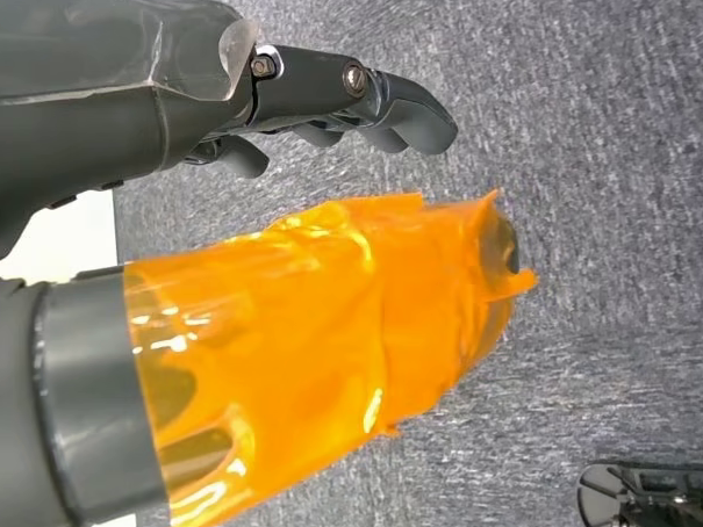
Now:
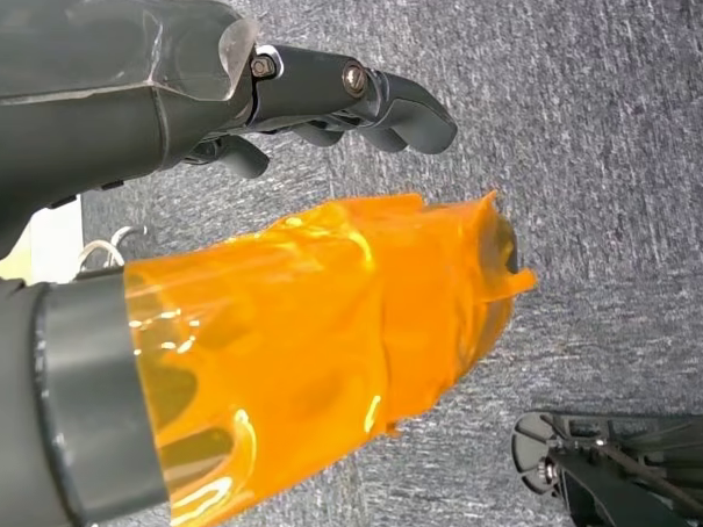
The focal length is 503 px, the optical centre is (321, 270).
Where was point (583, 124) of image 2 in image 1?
[631, 165]
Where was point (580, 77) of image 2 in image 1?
[624, 117]
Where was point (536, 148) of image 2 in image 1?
[582, 189]
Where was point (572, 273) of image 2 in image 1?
[630, 317]
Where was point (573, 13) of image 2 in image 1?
[612, 55]
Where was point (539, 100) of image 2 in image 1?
[582, 142]
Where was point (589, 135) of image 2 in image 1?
[638, 175]
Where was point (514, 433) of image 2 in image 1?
[579, 486]
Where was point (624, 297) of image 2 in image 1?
[689, 342]
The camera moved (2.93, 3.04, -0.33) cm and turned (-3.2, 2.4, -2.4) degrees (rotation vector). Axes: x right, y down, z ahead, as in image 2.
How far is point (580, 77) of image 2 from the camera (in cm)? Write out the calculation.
Same point in image 1: (624, 117)
Lens distortion: small
Without the rotation = (624, 117) rotated by (3.2, -2.4, 2.4) degrees = (608, 102)
Shift in x = 608 - 580 = 28 px
Pixels from centre = 608 - 321 = 287 px
Depth = (focal length * move right - pixels from centre * move ahead) / shift = (503 * 2.93 - 287 * (-0.33)) / 28 = (1473.79 - (-94.71)) / 28 = 1568.5 / 28 = 56.0 cm
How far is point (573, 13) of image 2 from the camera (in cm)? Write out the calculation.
Same point in image 1: (612, 55)
Lens distortion: small
Without the rotation = (612, 55) rotated by (3.2, -2.4, 2.4) degrees = (601, 39)
Shift in x = 601 - 573 = 28 px
Pixels from centre = 601 - 321 = 280 px
Depth = (focal length * move right - pixels from centre * move ahead) / shift = (503 * 2.93 - 280 * (-0.33)) / 28 = (1473.79 - (-92.4)) / 28 = 1566.19 / 28 = 55.9 cm
